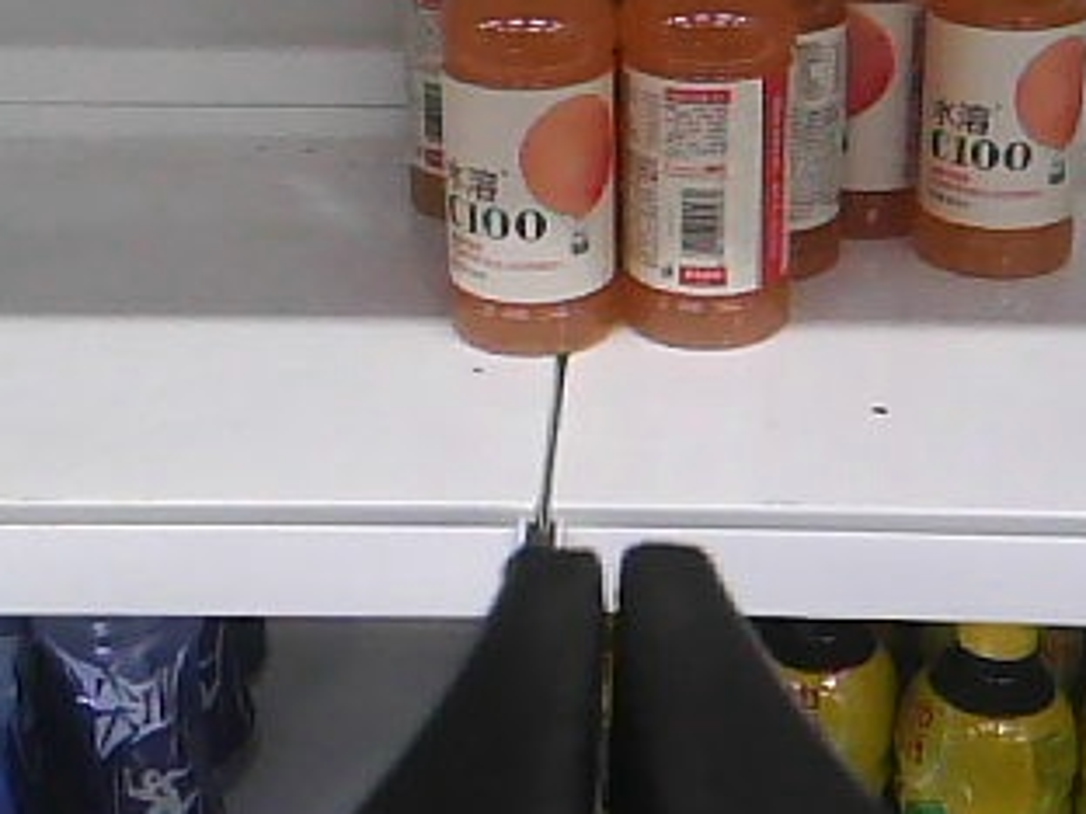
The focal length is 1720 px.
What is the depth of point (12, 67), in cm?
84.8
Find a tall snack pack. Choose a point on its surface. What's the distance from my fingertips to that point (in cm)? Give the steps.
Where the fingertips would meet: at (611, 672), depth ≈ 12.0 cm
Tall snack pack: at (986, 728), depth ≈ 64.9 cm
Ahead = object depth - fingertip depth = 64.9 - 12.0 = 52.9 cm
Right of the fingertips ≈ 14.1 cm
Down from the fingertips ≈ 15.2 cm
Total distance = √(ahead² + right² + down²) = √(52.9² + 14.1² + 15.2²) = 56.8 cm
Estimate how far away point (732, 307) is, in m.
0.637
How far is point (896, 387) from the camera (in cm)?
61.6
